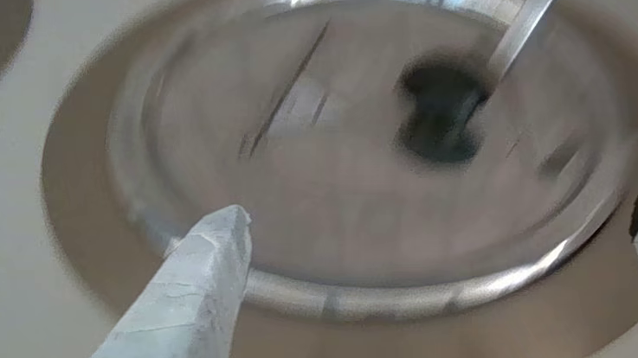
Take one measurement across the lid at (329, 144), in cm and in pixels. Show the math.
Actual span ~ 23.9 cm
Opposite edges: (110, 154), (628, 131)
Apparent span = sqrt((628 - 110)**2 + (154 - 131)**2) = 519 px
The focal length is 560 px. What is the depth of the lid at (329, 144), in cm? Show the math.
Depth = focal length * actual span / apparent span = 560 * 23.9 / 519 = 25.8 cm
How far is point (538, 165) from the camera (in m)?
0.253
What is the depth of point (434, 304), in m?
0.205
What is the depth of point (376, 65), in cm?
29.9
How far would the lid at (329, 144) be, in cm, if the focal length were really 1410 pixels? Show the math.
Depth = focal length * actual span / apparent span = 1410 * 23.9 / 519 = 64.9 cm
